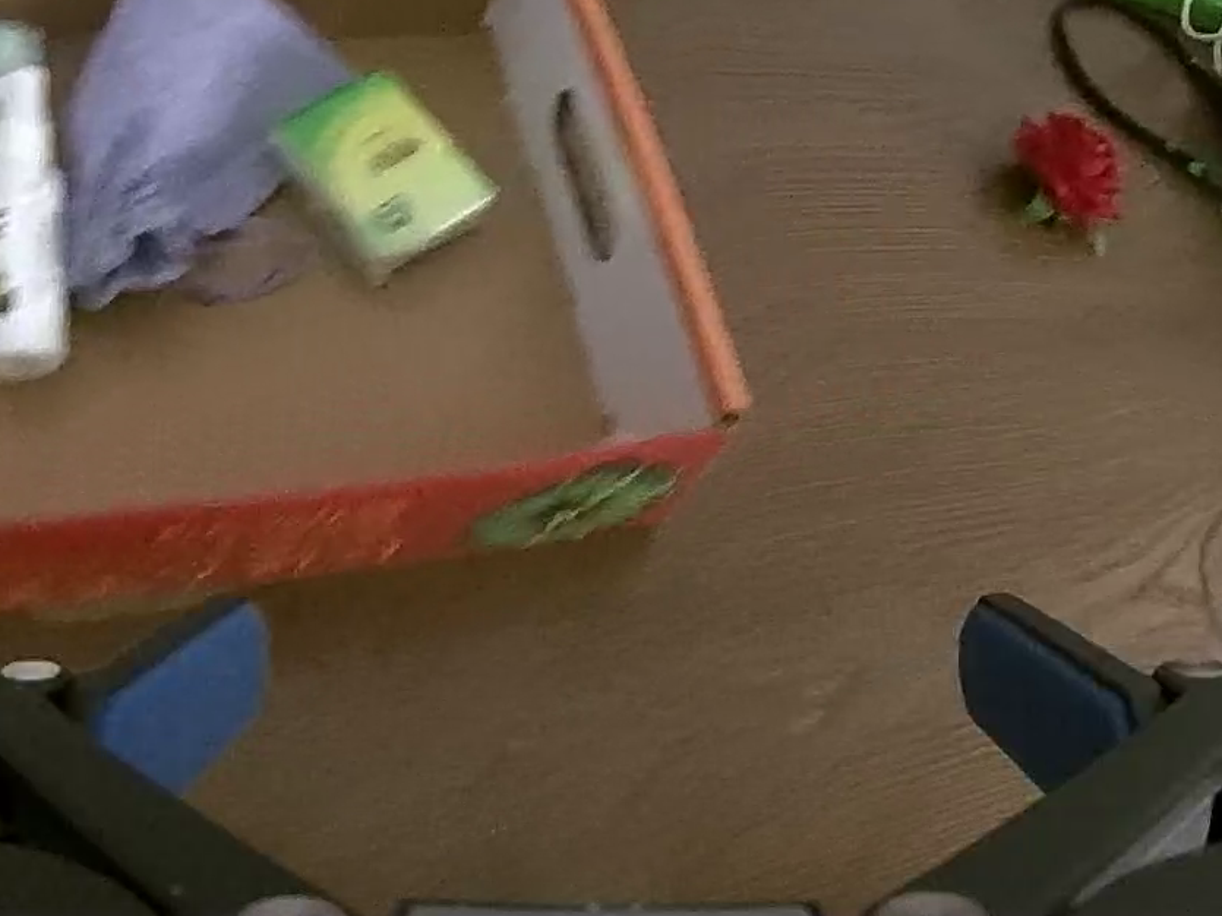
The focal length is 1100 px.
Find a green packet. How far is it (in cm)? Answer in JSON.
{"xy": [385, 176], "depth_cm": 35.6}
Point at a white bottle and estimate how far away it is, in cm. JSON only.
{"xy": [15, 220], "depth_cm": 29.1}
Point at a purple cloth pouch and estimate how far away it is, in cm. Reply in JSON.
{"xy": [173, 103], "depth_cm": 32.2}
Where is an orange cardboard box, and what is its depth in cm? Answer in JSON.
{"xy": [627, 147], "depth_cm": 33.0}
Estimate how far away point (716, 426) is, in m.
0.286
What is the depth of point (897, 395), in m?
0.398
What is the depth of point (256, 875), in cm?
6.5
